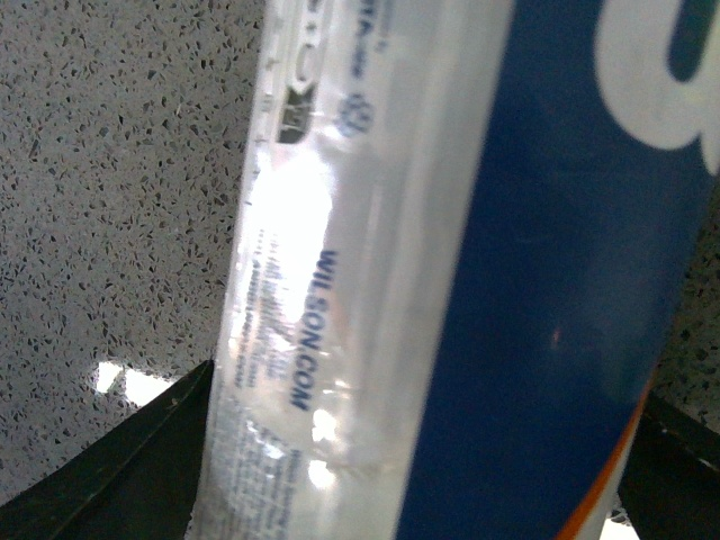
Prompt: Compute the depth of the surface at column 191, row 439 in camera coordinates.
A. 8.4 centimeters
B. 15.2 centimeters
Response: A.

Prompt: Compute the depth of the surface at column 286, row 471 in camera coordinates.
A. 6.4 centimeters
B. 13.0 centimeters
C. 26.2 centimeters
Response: A.

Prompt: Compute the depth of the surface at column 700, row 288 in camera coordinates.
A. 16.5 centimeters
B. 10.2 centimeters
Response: B.

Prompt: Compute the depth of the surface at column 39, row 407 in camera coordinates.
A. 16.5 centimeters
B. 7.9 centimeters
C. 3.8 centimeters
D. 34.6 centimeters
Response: A.

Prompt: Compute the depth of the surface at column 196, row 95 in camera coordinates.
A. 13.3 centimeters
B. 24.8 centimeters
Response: A.

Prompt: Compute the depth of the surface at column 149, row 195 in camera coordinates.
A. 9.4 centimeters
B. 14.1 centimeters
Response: B.

